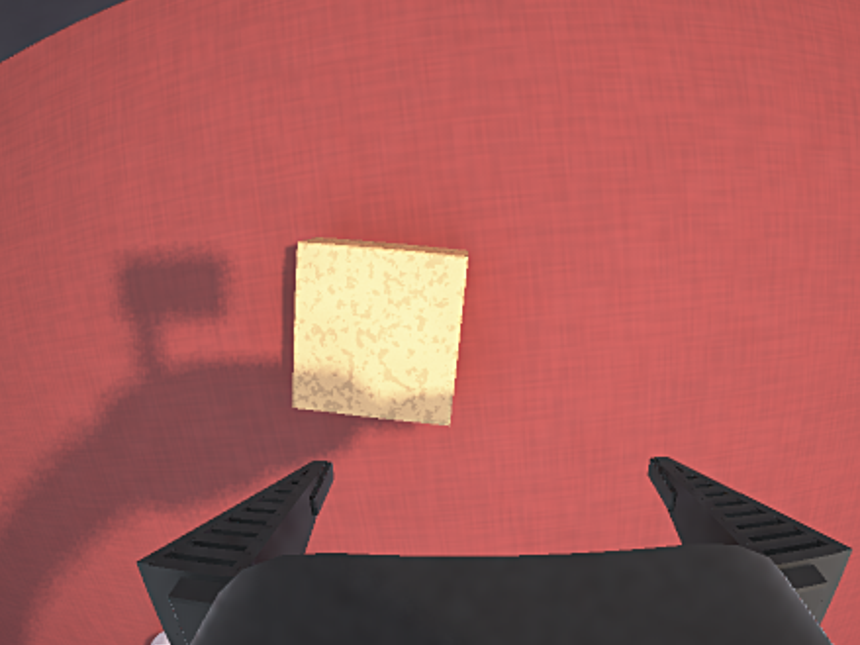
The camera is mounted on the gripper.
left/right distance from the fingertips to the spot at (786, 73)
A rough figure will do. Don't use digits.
six inches to the right
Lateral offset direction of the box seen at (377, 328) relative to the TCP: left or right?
left
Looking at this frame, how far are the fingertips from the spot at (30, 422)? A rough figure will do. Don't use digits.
thirteen inches
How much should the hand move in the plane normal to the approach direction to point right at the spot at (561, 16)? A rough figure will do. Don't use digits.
one inch to the right / six inches up
